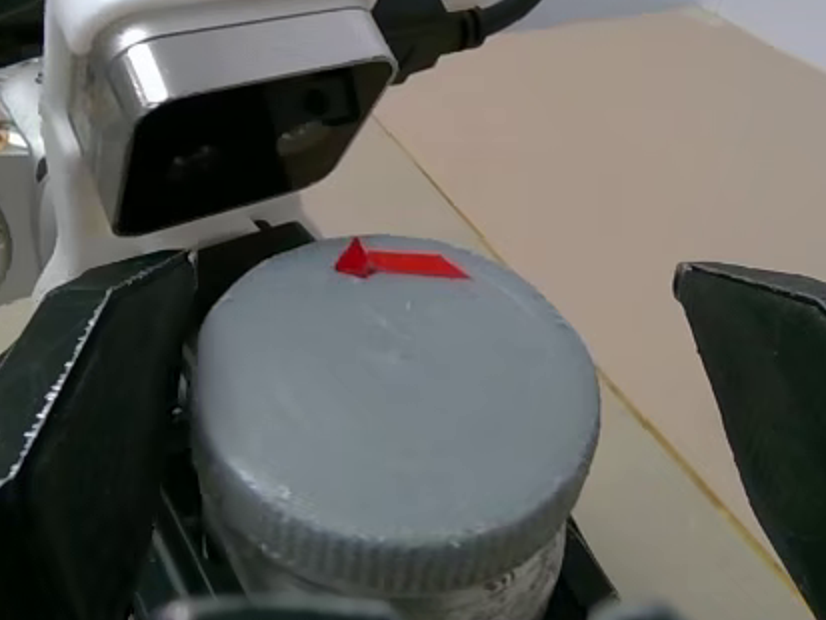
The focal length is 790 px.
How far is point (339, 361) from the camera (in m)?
0.08
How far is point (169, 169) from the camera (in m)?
0.11
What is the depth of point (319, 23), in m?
0.11
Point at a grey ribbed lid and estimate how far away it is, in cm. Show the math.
Location: (391, 395)
Endpoints: (195, 416), (599, 416)
Apparent size = 599 - 195 = 404 px
True size ≈ 4.4 cm
Distance = focal length * true size / apparent size = 790 * 4.4 / 404 = 8.6 cm
